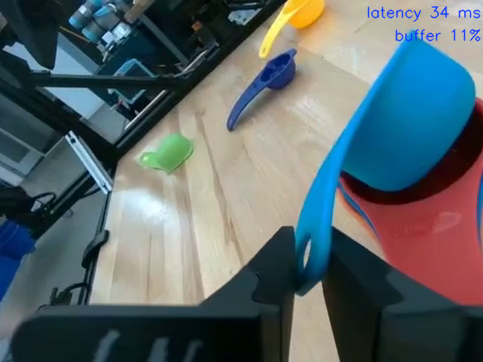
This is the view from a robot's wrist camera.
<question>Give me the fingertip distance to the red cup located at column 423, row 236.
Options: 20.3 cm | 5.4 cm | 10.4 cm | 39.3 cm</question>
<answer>5.4 cm</answer>
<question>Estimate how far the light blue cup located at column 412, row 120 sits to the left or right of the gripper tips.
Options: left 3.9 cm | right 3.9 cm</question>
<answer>right 3.9 cm</answer>
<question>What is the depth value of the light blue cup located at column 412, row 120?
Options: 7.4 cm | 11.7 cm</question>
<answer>11.7 cm</answer>
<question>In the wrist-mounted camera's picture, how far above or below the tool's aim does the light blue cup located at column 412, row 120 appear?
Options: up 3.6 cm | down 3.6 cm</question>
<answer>up 3.6 cm</answer>
